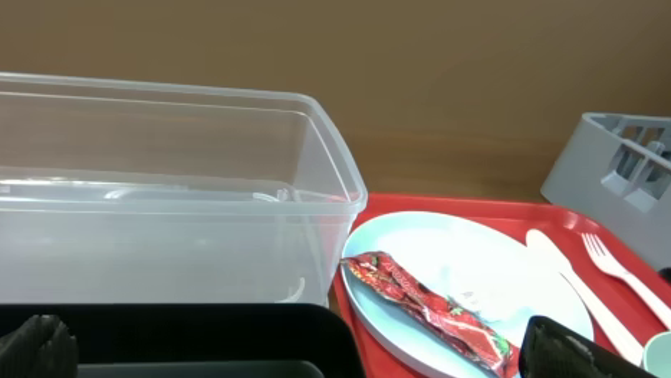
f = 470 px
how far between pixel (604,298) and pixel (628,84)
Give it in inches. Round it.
approx 18 in
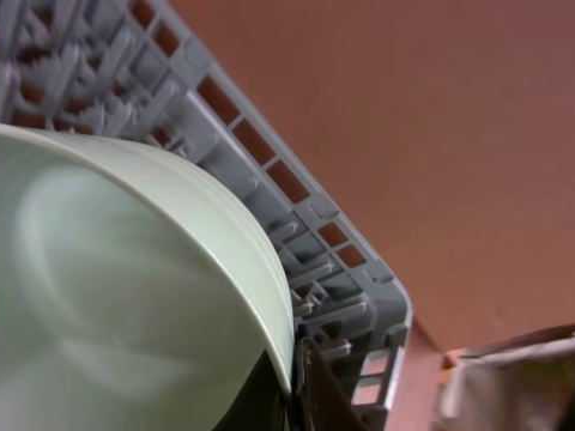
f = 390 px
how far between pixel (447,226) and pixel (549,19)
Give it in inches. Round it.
approx 10 in
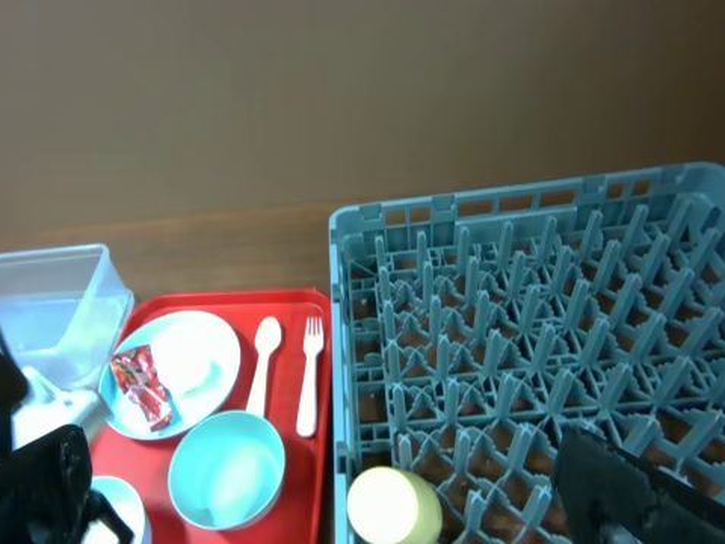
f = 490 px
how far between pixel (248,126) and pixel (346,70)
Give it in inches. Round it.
approx 7 in
